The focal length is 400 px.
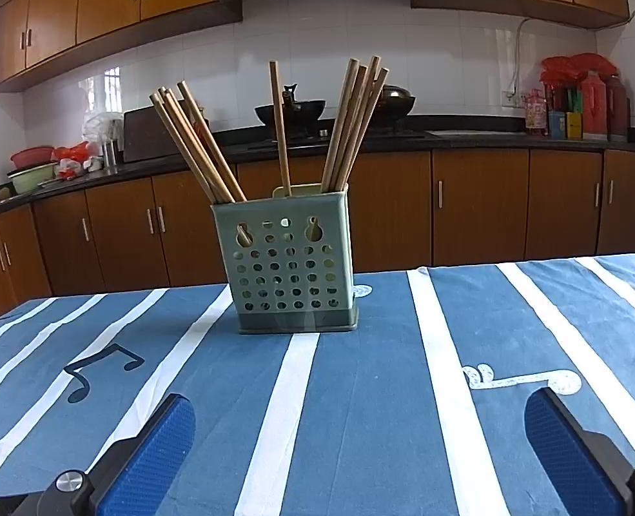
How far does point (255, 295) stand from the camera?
41.1 centimetres

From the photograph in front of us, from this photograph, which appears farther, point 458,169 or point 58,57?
point 58,57

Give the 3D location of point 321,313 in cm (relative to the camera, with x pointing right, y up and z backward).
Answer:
(0.4, -5.7, -40.6)

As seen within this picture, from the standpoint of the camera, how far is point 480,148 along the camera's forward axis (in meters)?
1.415

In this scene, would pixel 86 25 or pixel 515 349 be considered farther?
pixel 86 25

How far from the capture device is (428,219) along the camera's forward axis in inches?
60.12

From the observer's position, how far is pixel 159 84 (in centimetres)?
196.5

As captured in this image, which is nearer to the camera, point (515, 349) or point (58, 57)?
point (515, 349)

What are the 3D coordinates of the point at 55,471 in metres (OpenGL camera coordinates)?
(-0.213, -0.161, -0.231)

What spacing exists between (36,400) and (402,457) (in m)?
0.368

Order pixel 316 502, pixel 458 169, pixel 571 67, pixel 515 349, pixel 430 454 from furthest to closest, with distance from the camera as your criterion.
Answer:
pixel 571 67
pixel 458 169
pixel 515 349
pixel 430 454
pixel 316 502

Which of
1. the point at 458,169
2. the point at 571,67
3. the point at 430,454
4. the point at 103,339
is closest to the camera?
the point at 430,454

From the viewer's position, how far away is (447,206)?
1501 mm

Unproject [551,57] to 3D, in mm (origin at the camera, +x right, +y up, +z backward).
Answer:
(1234, 1129, -1699)

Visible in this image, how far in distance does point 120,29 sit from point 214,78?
1.971 ft

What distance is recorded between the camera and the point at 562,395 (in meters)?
0.254

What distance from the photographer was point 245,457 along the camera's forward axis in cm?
24.8

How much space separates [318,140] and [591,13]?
156.5cm

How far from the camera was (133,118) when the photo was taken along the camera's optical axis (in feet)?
6.450

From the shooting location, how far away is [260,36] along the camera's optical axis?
185.5 cm

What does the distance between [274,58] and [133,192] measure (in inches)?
38.76

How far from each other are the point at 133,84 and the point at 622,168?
255.2 cm

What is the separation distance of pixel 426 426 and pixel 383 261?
1361mm
